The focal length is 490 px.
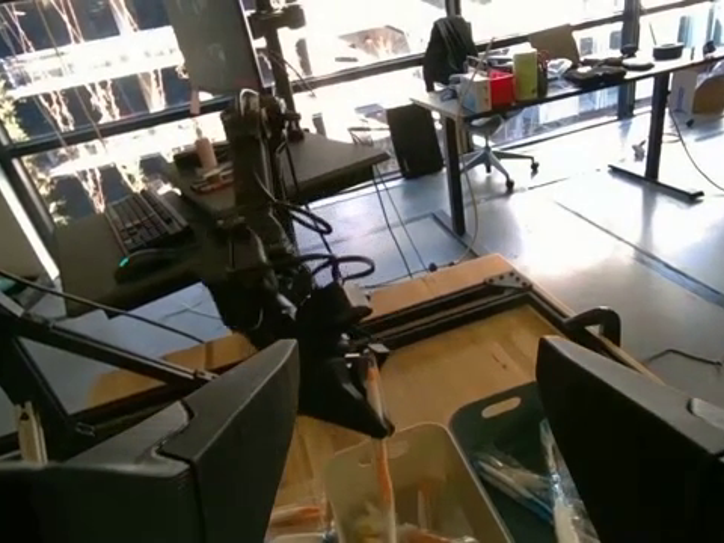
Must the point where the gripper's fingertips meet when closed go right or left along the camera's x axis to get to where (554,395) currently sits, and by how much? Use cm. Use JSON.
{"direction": "right", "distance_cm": 2.4}

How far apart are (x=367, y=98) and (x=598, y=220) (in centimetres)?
183.9

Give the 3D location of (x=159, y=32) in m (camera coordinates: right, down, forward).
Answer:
(-1.321, -1.560, 3.204)

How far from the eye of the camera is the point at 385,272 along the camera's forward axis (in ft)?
8.725

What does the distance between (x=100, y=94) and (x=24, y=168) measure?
2.322 ft

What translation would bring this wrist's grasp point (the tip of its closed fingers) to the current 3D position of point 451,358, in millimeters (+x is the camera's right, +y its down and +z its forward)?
(120, 111, 615)

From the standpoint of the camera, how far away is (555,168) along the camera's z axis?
3.543 meters

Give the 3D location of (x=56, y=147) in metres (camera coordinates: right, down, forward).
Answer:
(-2.035, -0.831, 3.302)

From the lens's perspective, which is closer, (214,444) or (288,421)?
(214,444)

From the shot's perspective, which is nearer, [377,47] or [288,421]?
[288,421]

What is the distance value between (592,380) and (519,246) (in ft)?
8.981

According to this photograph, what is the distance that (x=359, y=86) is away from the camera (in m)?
3.539

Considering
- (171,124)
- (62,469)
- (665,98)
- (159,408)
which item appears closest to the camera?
(62,469)

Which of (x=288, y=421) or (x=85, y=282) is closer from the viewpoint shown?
(x=288, y=421)

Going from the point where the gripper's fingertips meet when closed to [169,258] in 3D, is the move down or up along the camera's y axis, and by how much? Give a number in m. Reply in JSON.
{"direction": "up", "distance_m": 0.046}

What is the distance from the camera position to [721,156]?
3194mm

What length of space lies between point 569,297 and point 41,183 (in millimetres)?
3403

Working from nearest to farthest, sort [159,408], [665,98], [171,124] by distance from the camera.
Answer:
[159,408] → [665,98] → [171,124]

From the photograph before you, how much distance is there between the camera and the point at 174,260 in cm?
105.0

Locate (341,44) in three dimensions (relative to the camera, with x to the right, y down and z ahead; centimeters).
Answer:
(-14.0, -159.1, 341.1)

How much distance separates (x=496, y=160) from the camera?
11.517 feet

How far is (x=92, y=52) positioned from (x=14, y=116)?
2.145 feet

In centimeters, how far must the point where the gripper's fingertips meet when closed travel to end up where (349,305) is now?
33.7

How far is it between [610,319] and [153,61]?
3.422m

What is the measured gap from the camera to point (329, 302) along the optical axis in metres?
0.453

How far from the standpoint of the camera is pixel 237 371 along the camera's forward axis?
0.086m

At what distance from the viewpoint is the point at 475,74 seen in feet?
7.606
